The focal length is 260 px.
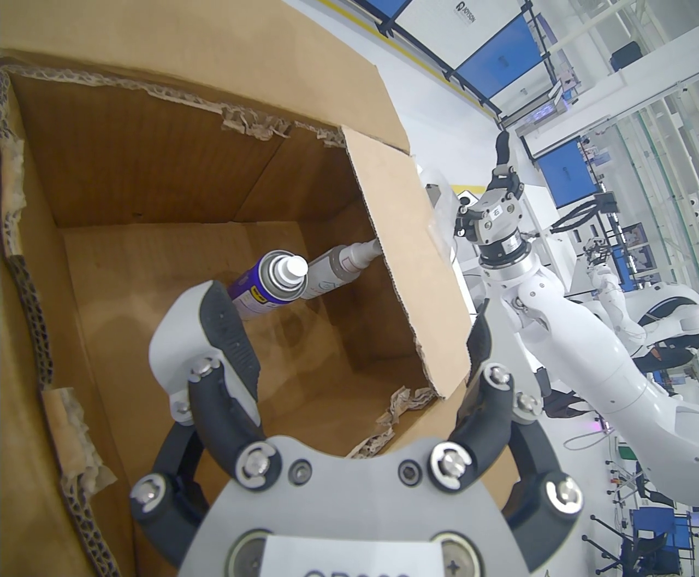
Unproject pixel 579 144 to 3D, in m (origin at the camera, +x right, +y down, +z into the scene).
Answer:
(4.612, -2.982, 5.022)

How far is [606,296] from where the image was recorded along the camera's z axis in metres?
1.24

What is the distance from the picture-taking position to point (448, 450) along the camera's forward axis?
61mm

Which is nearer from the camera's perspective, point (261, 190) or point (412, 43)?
point (261, 190)

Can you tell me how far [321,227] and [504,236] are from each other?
0.25 m

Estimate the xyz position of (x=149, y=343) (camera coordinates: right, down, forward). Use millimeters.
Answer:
(-176, 46, 215)

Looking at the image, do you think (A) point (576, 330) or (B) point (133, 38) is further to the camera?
(A) point (576, 330)

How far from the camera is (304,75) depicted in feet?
0.65

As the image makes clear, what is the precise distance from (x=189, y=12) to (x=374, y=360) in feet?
1.20

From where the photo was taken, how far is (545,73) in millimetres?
3608

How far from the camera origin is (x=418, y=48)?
259.6cm

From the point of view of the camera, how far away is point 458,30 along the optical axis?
2.46 meters

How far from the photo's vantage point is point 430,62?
2.83m

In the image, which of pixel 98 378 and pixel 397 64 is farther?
pixel 397 64

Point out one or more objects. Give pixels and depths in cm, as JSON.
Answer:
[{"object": "purple label", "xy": [251, 283], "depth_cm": 20.8}, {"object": "grey tube-shaped bottle", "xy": [336, 264], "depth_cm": 25.3}]

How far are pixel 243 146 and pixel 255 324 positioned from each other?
0.17 meters

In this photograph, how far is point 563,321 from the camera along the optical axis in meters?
0.34

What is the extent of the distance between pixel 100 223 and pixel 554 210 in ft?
7.25
